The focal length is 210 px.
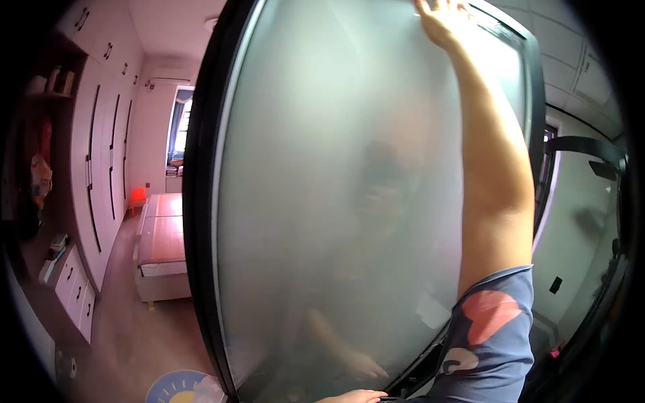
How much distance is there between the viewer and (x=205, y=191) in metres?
0.376

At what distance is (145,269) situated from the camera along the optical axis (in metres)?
1.234

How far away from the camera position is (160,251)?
1.393m

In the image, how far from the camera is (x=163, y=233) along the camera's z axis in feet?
5.303

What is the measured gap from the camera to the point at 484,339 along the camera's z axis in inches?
3.89

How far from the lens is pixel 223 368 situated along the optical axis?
60.3cm

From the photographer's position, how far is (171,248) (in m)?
1.464

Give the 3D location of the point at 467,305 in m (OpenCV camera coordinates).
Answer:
(0.130, 0.086, 0.130)

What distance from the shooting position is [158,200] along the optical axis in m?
2.306

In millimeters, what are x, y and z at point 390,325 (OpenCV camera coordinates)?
(214, 353, 516)

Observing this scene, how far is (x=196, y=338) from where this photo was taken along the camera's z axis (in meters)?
1.070
